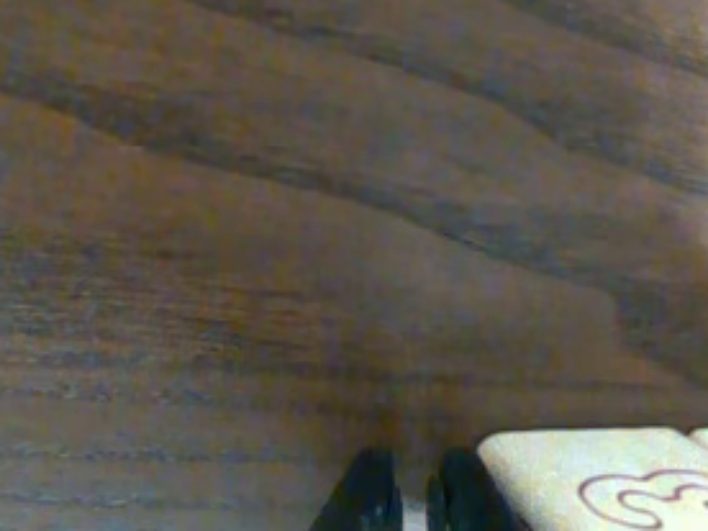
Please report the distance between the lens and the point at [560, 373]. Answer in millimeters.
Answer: Roughly 100 mm.
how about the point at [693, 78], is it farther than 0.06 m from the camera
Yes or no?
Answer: Yes
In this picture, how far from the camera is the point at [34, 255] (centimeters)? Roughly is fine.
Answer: That's 8 cm.
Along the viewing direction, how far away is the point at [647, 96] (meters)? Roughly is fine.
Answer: Its depth is about 0.09 m.
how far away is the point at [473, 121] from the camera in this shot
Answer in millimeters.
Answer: About 88 mm.
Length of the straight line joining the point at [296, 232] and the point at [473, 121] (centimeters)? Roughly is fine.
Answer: It's about 2 cm.
